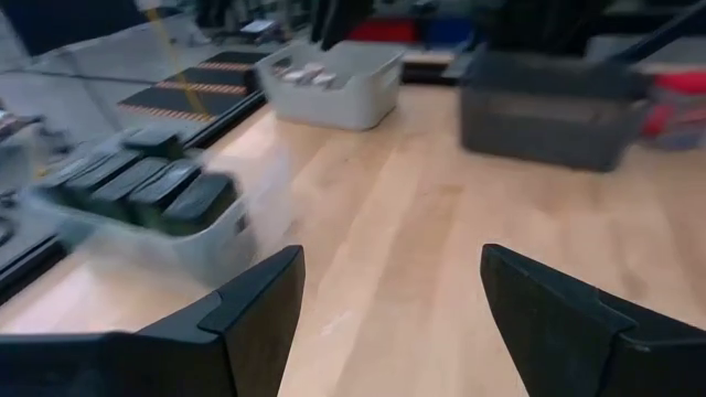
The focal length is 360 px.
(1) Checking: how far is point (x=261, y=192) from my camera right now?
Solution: 11.9 in
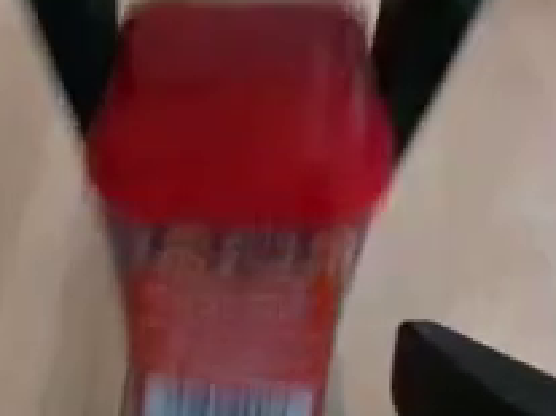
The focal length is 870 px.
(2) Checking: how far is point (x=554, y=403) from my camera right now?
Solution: 3.5 in
